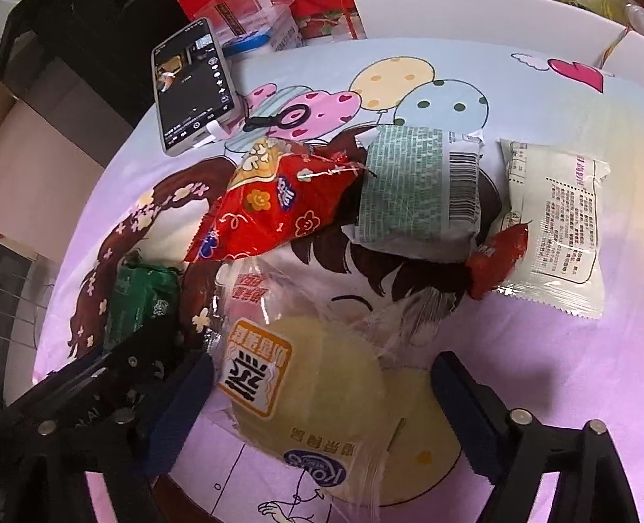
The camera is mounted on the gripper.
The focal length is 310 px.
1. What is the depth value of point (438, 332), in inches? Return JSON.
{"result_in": 4.6}
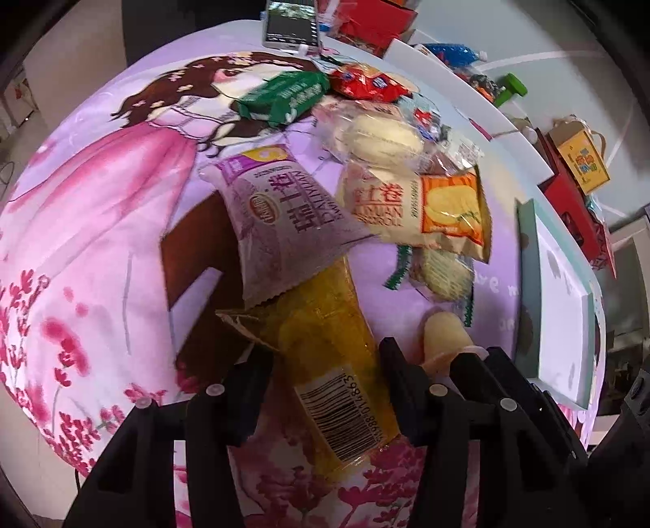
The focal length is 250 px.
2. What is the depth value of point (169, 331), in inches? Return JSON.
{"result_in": 4.5}
